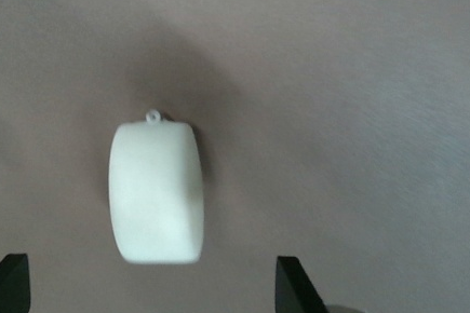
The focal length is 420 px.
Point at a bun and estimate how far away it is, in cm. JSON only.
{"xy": [157, 194], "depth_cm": 16.8}
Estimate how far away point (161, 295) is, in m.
0.220
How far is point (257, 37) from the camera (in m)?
0.172
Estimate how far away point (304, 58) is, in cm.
17.3
